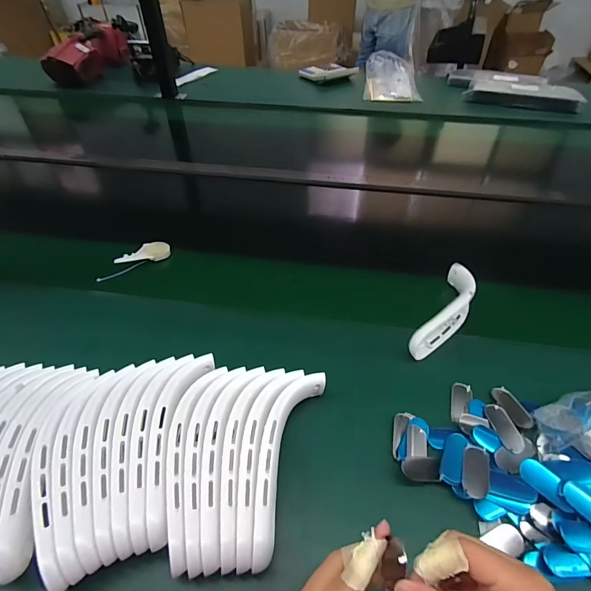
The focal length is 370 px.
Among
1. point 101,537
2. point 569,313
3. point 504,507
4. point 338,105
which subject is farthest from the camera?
point 338,105

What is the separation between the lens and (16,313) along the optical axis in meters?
0.677

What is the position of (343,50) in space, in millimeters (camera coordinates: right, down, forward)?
(322, -1650, 2450)

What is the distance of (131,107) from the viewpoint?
1.287m

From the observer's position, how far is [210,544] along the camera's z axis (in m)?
0.329

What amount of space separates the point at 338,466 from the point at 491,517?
160mm

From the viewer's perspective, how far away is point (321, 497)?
1.362ft

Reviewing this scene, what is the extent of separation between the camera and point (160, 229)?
144.2 centimetres

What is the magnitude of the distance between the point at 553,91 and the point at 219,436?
4.408 feet

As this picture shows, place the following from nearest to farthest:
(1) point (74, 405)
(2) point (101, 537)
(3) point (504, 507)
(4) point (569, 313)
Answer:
(2) point (101, 537) < (3) point (504, 507) < (1) point (74, 405) < (4) point (569, 313)

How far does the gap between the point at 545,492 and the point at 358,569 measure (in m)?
0.259

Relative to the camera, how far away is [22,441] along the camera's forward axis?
39.2cm

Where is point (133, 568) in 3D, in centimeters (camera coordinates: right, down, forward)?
(-15.3, 25.7, 35.7)

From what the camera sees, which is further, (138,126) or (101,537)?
(138,126)

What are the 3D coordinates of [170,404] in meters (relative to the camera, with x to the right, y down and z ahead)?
(-0.141, 0.122, 0.420)

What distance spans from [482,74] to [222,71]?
921mm

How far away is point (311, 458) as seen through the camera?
437 mm

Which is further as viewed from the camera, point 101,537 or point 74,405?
point 74,405

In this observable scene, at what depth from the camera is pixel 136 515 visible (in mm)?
341

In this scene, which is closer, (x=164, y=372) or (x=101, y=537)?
(x=101, y=537)

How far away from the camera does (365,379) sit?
485 millimetres

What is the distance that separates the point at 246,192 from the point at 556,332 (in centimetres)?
141.9

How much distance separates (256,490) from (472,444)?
0.244 m
